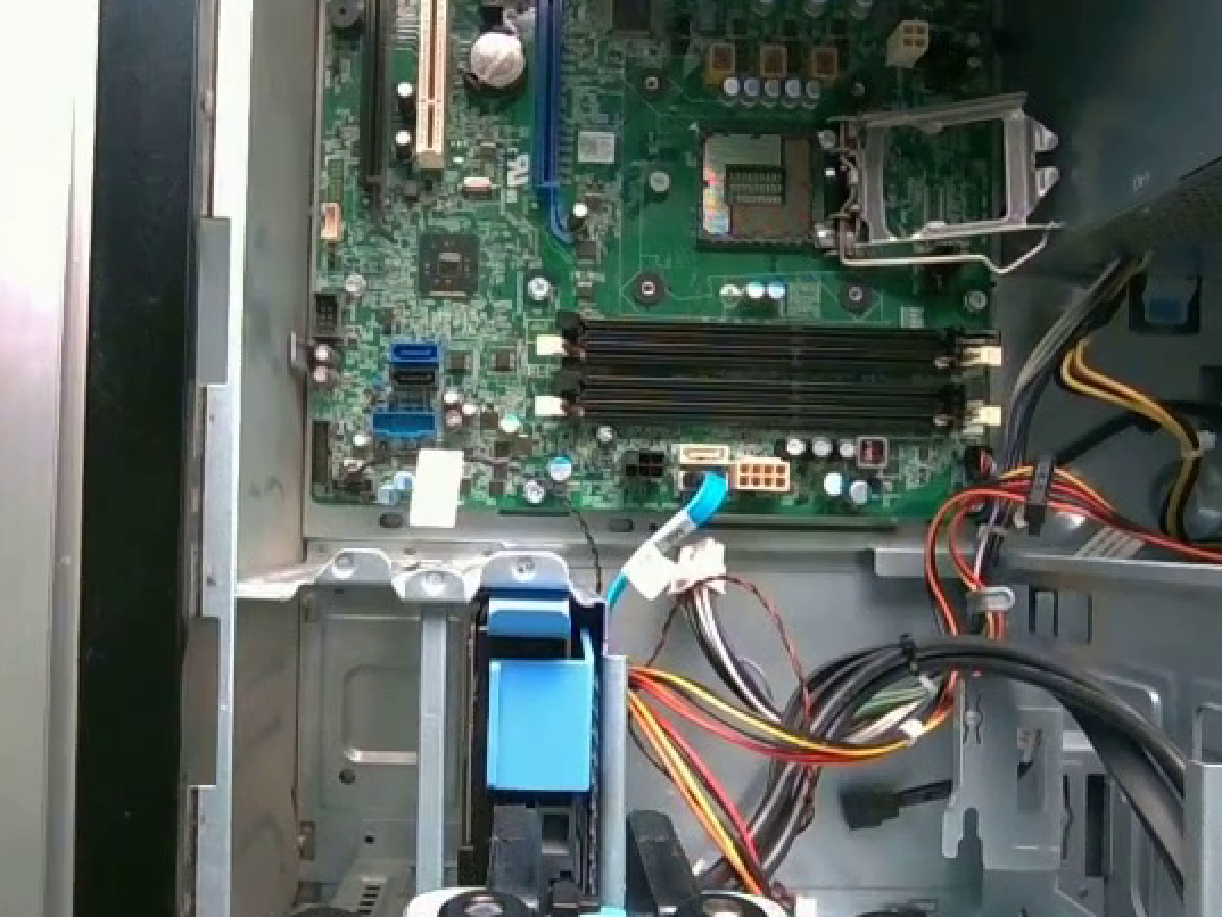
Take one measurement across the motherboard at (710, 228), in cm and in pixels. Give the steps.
Actual size: about 23.8 cm
Endpoints: (317, 214), (990, 238)
Apparent size = sqrt((990 - 317)^2 + (238 - 214)^2) = 673 px
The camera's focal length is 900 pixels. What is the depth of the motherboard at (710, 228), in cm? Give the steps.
Depth = focal length * actual size / apparent size = 900 * 23.8 / 673 = 31.8 cm
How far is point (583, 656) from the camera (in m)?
0.189
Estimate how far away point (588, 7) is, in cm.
32.8
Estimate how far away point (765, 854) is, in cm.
26.7
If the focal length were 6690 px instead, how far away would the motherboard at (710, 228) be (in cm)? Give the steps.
Depth = focal length * actual size / apparent size = 6690 * 23.8 / 673 = 236.6 cm
